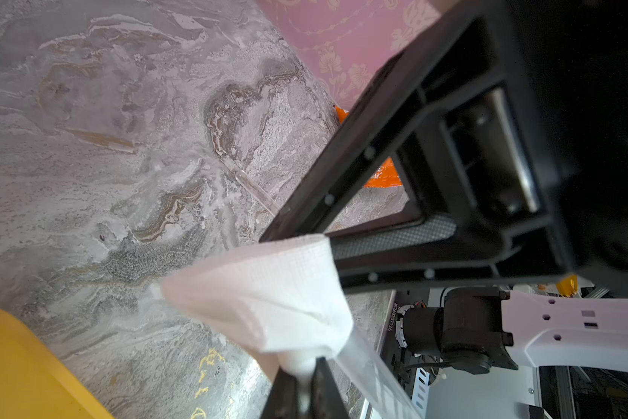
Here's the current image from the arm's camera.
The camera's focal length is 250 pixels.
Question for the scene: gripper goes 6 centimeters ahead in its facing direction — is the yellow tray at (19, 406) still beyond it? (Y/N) N
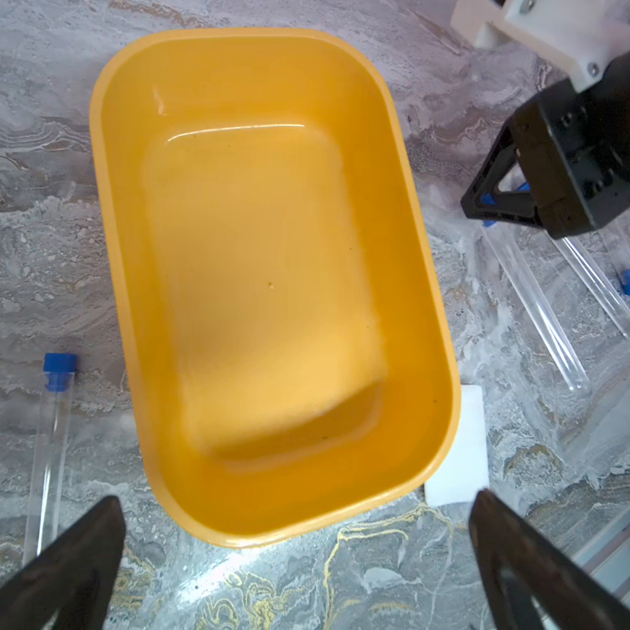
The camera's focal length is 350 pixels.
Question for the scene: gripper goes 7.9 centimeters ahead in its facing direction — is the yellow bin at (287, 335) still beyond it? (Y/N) Y
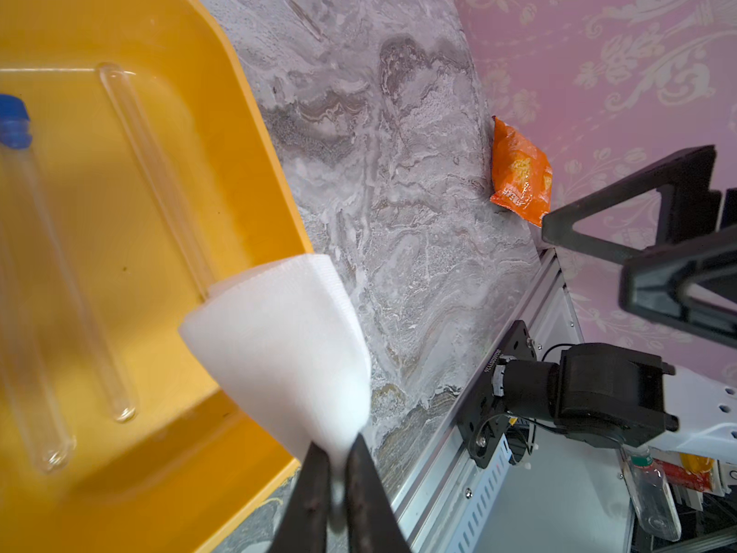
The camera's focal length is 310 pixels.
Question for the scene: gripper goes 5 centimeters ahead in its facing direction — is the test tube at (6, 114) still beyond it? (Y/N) Y
